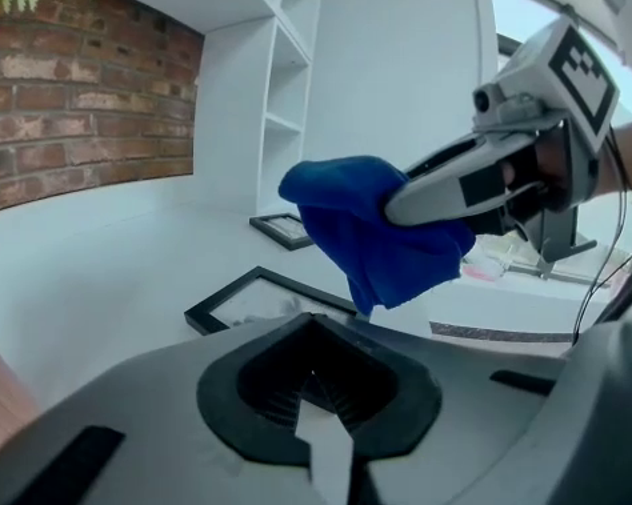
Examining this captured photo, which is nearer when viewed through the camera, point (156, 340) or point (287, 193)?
point (287, 193)

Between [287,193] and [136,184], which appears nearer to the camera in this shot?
[287,193]

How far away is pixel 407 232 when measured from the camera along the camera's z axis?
0.414 feet

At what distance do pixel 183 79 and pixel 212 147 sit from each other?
0.267 metres

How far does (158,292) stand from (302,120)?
0.657 m

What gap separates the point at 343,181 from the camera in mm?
112

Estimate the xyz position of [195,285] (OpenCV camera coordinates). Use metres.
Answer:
(-0.146, 0.045, 0.224)

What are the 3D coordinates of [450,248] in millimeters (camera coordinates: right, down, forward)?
(92, 0, 125)

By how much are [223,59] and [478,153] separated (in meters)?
0.594

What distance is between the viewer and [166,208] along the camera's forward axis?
0.440 m

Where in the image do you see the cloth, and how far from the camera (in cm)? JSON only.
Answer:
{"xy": [376, 232], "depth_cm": 13.3}

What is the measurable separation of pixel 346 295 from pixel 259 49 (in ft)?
1.790

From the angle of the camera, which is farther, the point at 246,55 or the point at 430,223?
the point at 246,55

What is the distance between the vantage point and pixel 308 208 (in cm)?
13.5

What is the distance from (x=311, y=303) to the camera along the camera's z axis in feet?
0.723

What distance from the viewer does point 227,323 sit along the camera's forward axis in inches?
6.81

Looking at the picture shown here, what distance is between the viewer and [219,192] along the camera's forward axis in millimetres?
493

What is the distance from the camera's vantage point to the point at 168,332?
0.517 feet
